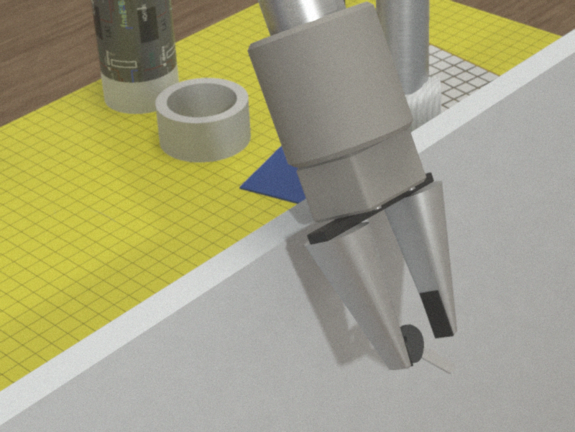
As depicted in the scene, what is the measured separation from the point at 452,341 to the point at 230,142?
49.9 centimetres

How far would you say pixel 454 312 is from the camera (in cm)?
76.1

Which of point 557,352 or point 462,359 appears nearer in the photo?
point 462,359

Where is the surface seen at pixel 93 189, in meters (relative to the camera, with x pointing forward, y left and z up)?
(1.348, 0.201, 0.027)

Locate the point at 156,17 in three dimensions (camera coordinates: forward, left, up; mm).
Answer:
(1424, 144, 217)

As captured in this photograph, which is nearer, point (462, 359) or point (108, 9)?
point (462, 359)

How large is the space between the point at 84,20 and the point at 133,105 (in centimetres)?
214.6

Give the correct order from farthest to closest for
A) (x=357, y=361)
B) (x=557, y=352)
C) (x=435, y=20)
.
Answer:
(x=435, y=20)
(x=557, y=352)
(x=357, y=361)

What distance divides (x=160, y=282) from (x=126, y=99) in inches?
13.01

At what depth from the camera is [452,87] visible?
1.467 metres

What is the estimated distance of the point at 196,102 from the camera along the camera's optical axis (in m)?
1.442

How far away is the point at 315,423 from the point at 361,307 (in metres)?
0.160

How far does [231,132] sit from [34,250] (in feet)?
0.820

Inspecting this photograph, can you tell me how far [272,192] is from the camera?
4.345 ft

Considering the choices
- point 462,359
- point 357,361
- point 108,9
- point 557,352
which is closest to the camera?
point 357,361

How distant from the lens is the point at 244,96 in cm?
140.2

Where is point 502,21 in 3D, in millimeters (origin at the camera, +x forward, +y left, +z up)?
(1635, -270, 243)

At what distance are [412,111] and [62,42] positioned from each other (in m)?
2.466

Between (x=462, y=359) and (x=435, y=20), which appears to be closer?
(x=462, y=359)

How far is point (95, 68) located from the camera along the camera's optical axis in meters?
3.303

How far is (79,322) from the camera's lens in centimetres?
116.4

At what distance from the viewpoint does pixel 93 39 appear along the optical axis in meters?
3.446

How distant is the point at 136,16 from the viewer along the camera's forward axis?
1.412 meters
